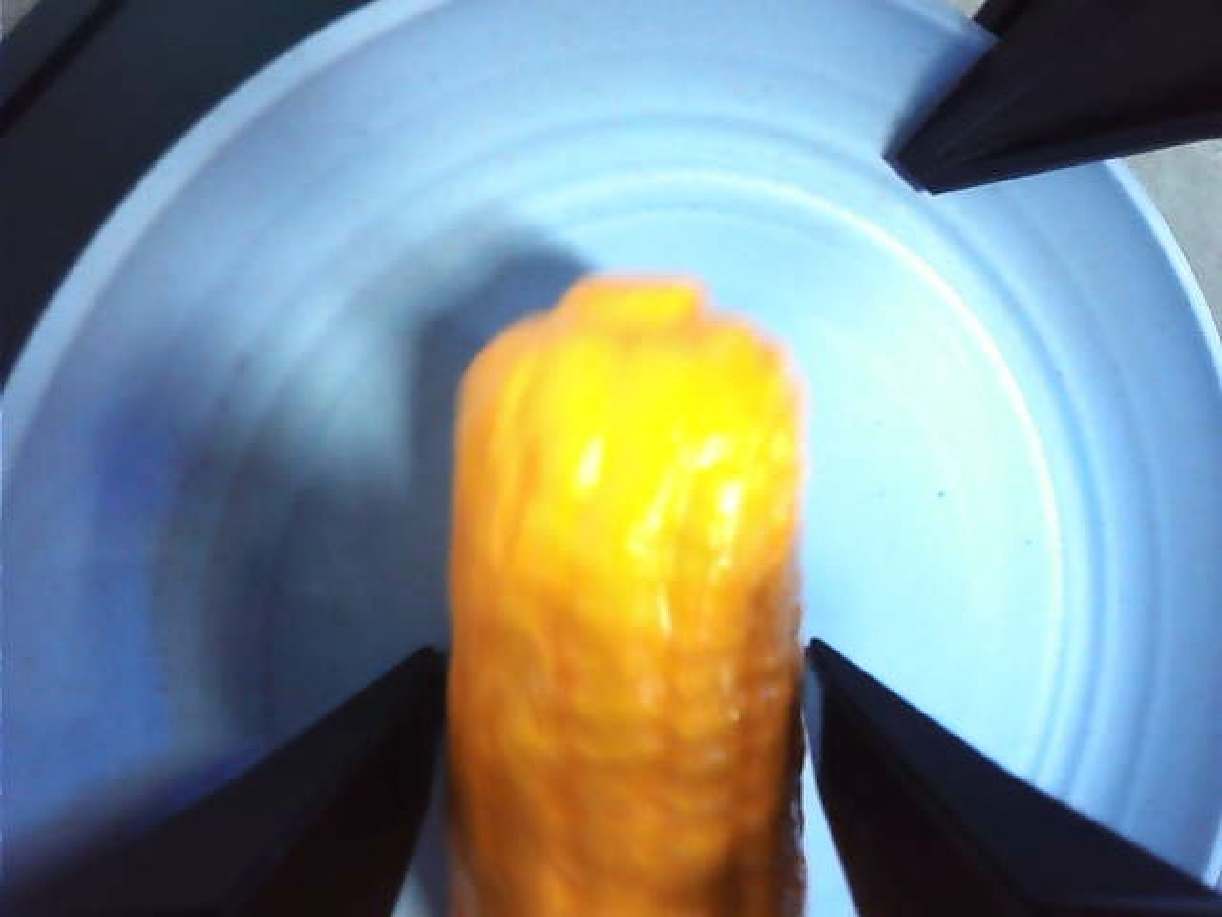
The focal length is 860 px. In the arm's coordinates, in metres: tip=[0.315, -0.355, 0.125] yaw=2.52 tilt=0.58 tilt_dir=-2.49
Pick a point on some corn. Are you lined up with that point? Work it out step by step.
Corn: at (621, 633)
Going straight down, the gripper lands at: (632, 668)
Error right in the image ≈ -0.006 m
Error up in the image ≈ 0.005 m
Image right, in the arm's axes = (cos(yaw), sin(yaw)) = (cos(2.52), sin(2.52)) = (-0.813, 0.582)
Image up, in the arm's axes = (-sin(yaw), cos(yaw)) = (-0.582, -0.813)
Move = error right × image right + error up × image up = -0.006 × (-0.813, 0.582) + 0.005 × (-0.582, -0.813) = (0.002, -0.008) m
New position = tip + move = (0.315, -0.355) + (0.002, -0.008) = (0.317, -0.363) m
Distance to move = √(0.002² + (-0.008)²) = 0.008 m
Lined up (within 0.02 m)? 0.008 < 0.02, so yes
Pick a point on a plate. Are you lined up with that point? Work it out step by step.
Plate: at (993, 480)
Going straight down, the gripper lands at: (632, 668)
Error right in the image ≈ 0.080 m
Error up in the image ≈ 0.034 m
Image right, in the arm's axes = (cos(yaw), sin(yaw)) = (cos(2.52), sin(2.52)) = (-0.813, 0.582)
Image up, in the arm's axes = (-sin(yaw), cos(yaw)) = (-0.582, -0.813)
Move = error right × image right + error up × image up = 0.080 × (-0.813, 0.582) + 0.034 × (-0.582, -0.813) = (-0.085, 0.019) m
New position = tip + move = (0.315, -0.355) + (-0.085, 0.019) = (0.230, -0.336) m
Distance to move = √((-0.085)² + 0.019²) = 0.087 m
Lined up (within 0.02 m)? 0.087 ≥ 0.02, so no
